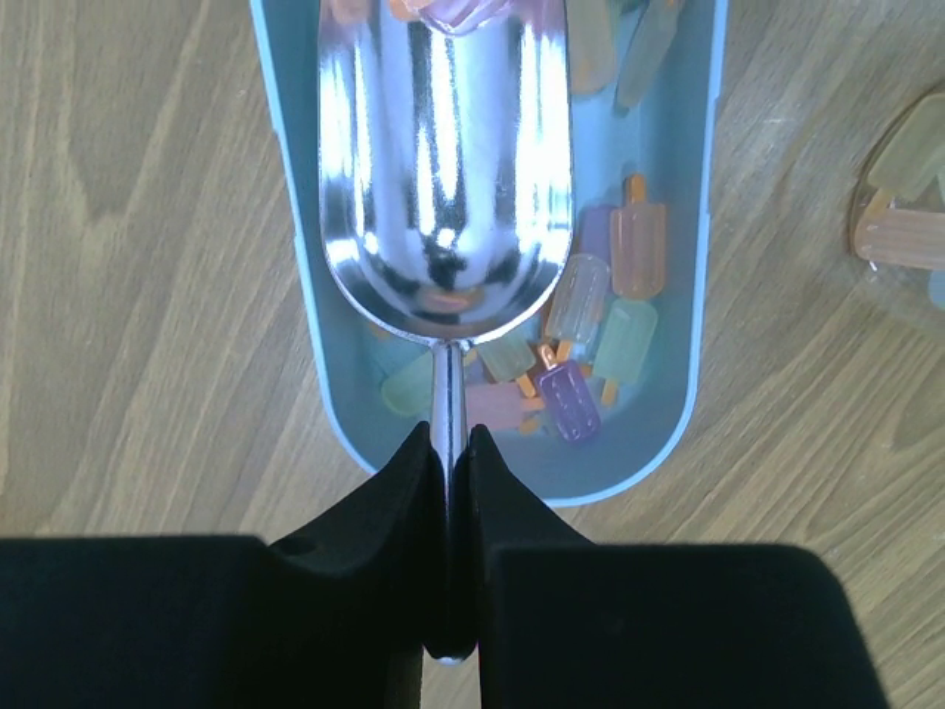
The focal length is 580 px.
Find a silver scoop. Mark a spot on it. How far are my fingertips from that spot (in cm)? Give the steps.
Where the fingertips would meet: at (451, 434), depth: about 14.9 cm
Silver scoop: at (448, 206), depth: about 14.1 cm
Ahead = object depth - fingertip depth = 14.1 - 14.9 = -0.8 cm
Right of the fingertips: about -0.1 cm
Down from the fingertips: about -5.7 cm
Distance = sqrt(ahead^2 + right^2 + down^2) = sqrt((-0.8)^2 + (-0.1)^2 + (-5.7)^2) = 5.8 cm
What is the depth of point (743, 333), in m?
0.19
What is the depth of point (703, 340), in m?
0.19
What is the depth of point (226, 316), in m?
0.20
